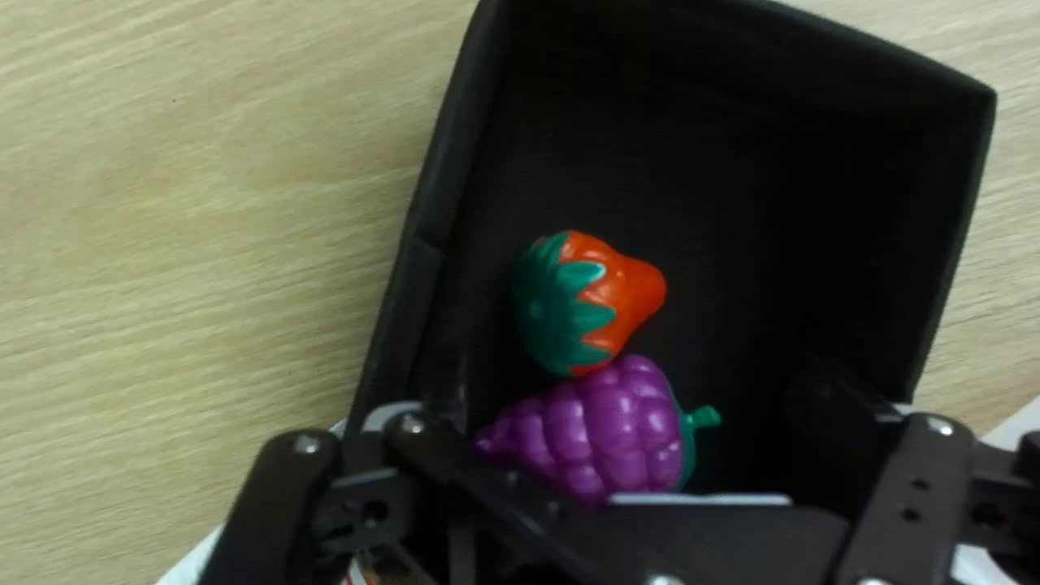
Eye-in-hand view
What is the direct line distance between the strawberry seen at x=597, y=301 and the purple grapes seen at x=608, y=423?
roughly 33 mm
Checking: how far is the strawberry from my camera right now?
It's roughly 165 mm from the lens.
i wonder if the strawberry is wider than 20 mm
Answer yes or no.
yes
